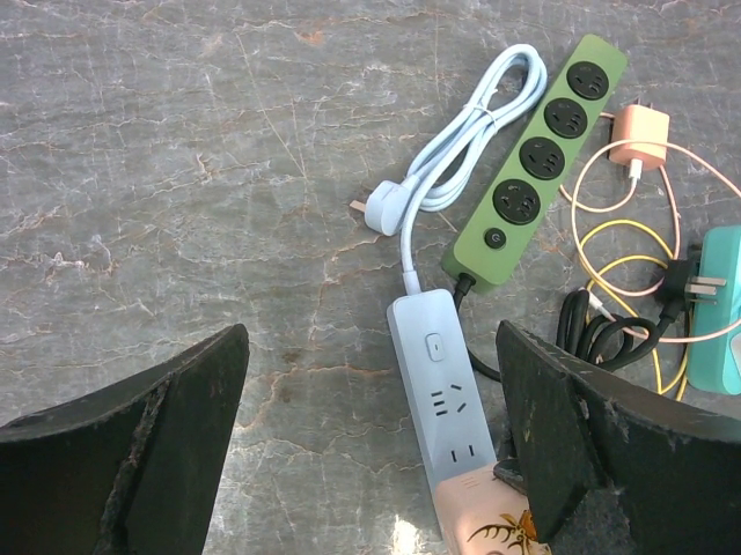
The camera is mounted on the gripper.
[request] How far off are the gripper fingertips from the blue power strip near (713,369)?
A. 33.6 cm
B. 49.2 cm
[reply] A. 33.6 cm
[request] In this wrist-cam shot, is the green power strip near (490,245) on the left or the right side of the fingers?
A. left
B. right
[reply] B. right
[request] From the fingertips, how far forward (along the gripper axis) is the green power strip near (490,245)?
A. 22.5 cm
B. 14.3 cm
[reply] B. 14.3 cm
